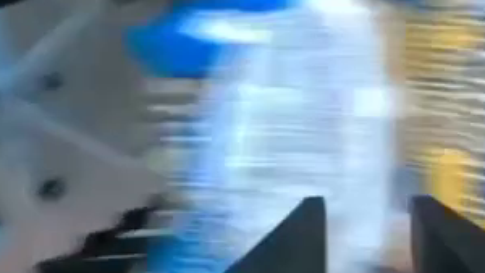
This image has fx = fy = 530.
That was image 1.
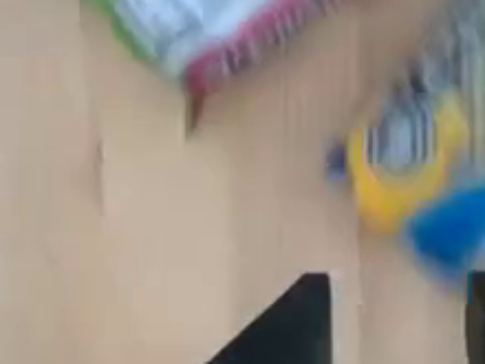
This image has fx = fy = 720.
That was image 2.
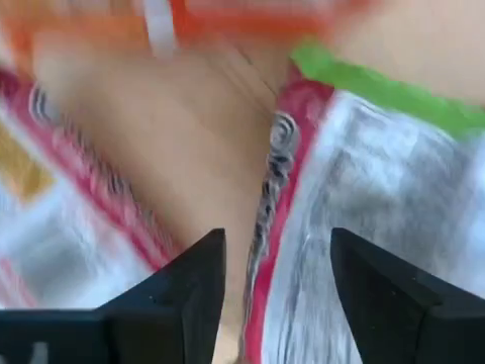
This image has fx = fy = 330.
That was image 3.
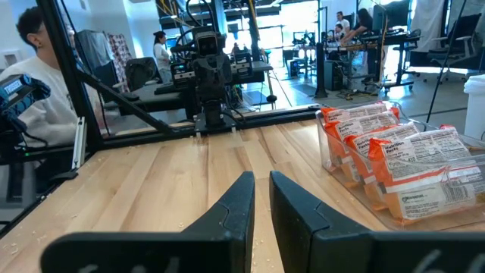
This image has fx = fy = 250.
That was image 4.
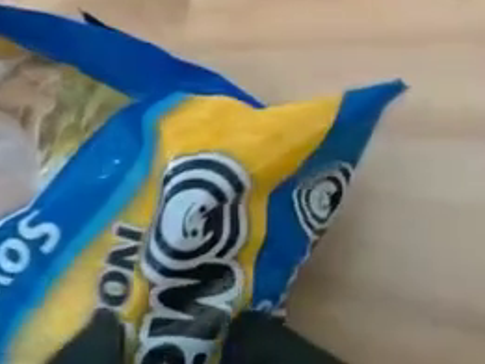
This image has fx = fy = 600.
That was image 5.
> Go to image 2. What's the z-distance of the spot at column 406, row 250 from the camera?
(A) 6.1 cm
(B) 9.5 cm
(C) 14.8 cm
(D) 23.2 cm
(D) 23.2 cm
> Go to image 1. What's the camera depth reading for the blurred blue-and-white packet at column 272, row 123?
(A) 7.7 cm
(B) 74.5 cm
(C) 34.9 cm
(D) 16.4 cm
(D) 16.4 cm
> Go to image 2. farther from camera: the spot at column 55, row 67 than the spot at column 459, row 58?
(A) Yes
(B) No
(A) Yes
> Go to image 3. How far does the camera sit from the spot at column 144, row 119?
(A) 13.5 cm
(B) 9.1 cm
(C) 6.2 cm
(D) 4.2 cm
(A) 13.5 cm
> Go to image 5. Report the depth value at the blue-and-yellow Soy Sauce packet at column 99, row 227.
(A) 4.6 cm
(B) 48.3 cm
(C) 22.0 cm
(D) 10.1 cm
(D) 10.1 cm
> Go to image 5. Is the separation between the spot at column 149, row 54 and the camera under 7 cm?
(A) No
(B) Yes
(A) No
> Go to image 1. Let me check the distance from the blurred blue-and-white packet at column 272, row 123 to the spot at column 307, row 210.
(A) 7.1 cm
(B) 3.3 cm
(A) 7.1 cm
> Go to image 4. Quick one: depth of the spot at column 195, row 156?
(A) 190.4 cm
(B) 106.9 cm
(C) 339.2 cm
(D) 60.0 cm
(D) 60.0 cm
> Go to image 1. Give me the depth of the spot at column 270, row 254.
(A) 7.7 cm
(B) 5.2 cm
(A) 7.7 cm
